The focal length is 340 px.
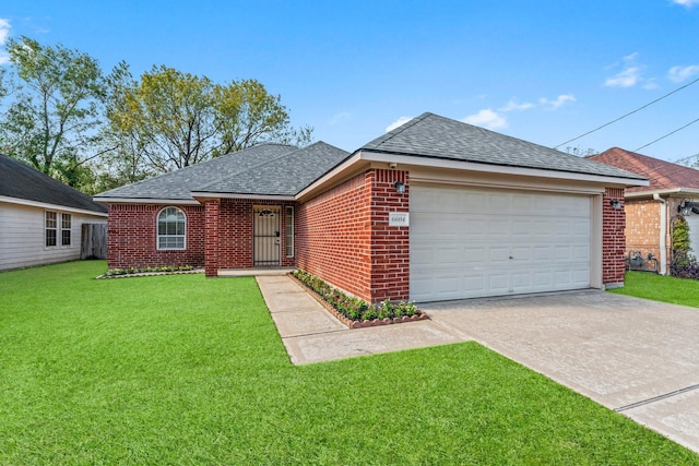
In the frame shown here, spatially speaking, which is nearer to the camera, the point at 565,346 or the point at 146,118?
the point at 565,346

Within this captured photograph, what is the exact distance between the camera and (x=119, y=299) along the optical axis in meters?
6.86

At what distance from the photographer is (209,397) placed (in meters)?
2.78

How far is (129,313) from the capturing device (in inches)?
223

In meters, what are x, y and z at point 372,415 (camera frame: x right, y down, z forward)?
(0.17, 1.36, 2.51)

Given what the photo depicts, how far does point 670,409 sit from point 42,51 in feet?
116

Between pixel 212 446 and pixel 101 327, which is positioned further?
pixel 101 327

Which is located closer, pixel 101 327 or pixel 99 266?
pixel 101 327

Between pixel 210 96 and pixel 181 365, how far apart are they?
2635 cm

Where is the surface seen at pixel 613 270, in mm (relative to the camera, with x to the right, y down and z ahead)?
(5999, 845, 7668)

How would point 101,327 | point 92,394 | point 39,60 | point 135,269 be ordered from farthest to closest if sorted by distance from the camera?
point 39,60 → point 135,269 → point 101,327 → point 92,394

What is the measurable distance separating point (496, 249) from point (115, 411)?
252 inches

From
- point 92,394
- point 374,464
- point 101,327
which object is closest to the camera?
point 374,464

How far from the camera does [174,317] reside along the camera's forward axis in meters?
5.42

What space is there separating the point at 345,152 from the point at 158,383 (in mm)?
14159

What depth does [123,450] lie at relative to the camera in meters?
2.14

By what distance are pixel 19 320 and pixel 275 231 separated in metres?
7.75

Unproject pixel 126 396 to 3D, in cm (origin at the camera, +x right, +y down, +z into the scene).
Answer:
(-187, 137, 282)

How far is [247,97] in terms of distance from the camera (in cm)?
2616

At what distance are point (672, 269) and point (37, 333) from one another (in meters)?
15.5

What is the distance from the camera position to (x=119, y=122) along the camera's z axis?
82.3 ft

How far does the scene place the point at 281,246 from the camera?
12508mm

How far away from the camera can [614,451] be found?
208 centimetres
